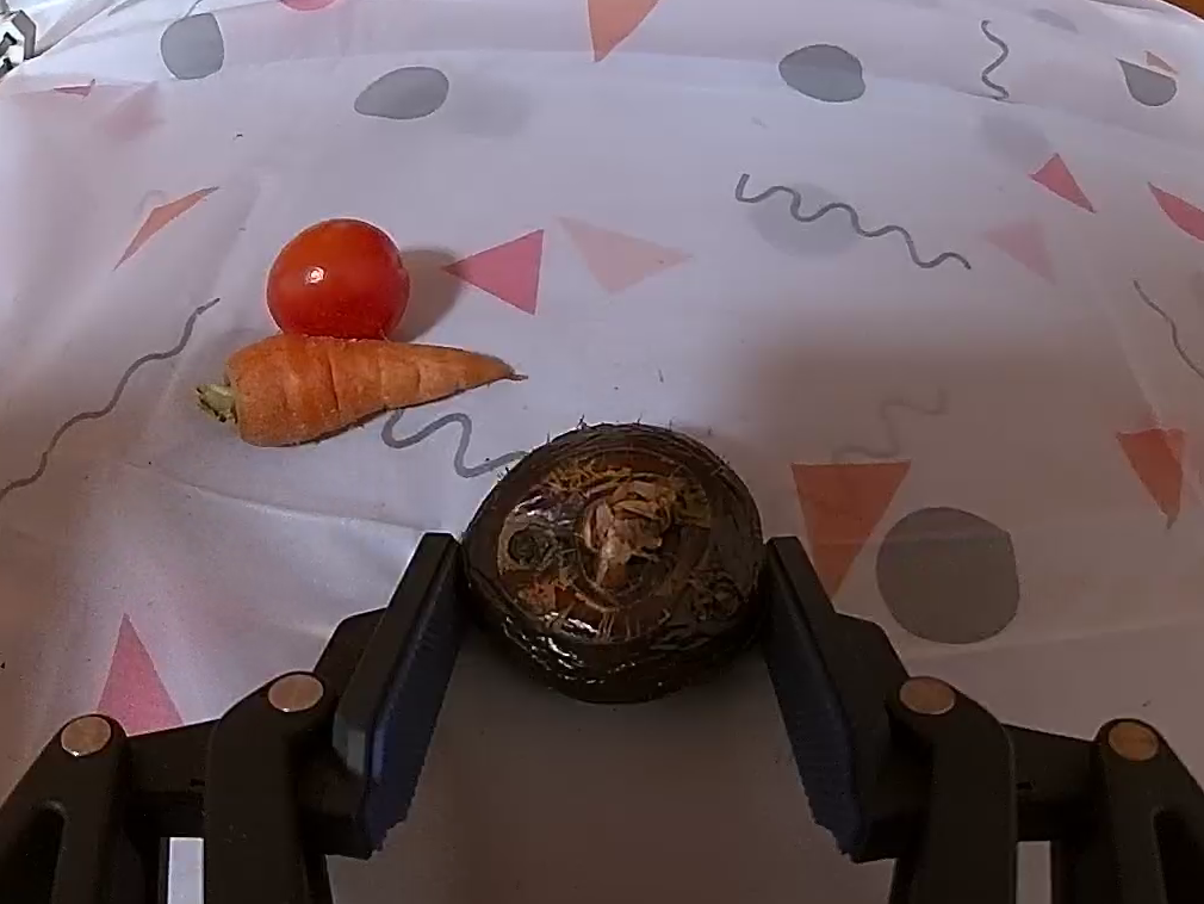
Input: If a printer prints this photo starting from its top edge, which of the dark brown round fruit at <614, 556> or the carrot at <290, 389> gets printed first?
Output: The carrot
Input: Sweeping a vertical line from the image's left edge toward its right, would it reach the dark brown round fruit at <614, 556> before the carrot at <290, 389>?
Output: No
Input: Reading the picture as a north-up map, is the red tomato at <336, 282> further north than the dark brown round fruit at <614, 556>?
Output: Yes
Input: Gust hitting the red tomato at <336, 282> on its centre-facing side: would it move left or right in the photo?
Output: Left
